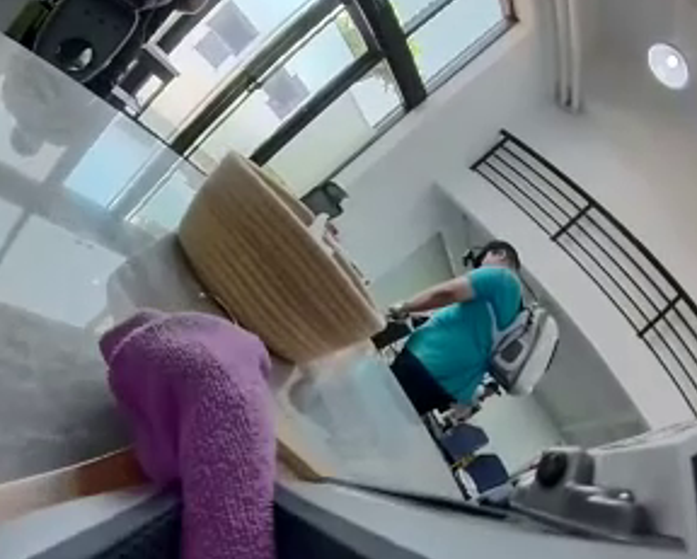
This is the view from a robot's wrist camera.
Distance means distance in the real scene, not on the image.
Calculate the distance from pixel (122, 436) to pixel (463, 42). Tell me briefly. About 5.50 m apart.
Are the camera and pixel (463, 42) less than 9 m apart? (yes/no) yes
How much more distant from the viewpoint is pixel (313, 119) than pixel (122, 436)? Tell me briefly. About 3.73 m further away.
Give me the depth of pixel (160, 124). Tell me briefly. Depth: 2.96 m.
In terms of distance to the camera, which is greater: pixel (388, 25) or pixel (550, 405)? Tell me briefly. Pixel (550, 405) is deeper.
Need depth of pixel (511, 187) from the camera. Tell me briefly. Somewhere near 5.09 m.
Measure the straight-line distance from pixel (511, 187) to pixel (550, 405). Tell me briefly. roughly 3.14 m
